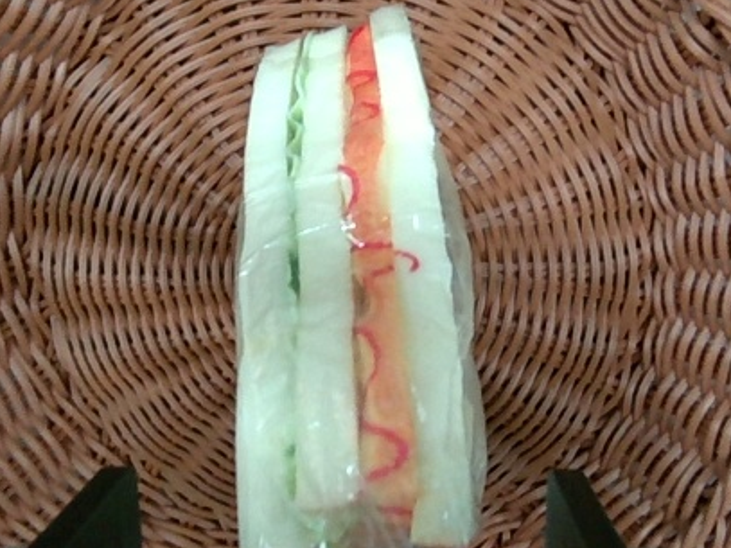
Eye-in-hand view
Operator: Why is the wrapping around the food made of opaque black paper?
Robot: The wrapping is actually clear and transparent.
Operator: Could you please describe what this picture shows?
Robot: The picture shows a sandwich with pale bread and green and orange-red fillings, wrapped in clear film and resting on brown wickerwork, with two dark gripper tips at the lower edge.
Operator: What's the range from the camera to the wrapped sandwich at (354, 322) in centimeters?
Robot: 14.8 cm
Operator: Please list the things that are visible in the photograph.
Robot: A wrapped sandwich, a woven basket and the dark tips of a gripper are visible.
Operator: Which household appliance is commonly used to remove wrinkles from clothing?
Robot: A clothes iron.
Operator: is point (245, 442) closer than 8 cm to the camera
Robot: No
